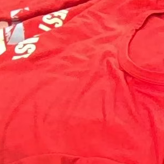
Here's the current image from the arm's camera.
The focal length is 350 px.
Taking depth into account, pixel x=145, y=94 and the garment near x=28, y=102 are 115mm apart.
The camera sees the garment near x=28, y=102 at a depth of 373mm.
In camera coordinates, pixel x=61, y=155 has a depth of 318mm.
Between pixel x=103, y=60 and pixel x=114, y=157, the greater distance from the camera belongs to pixel x=103, y=60.
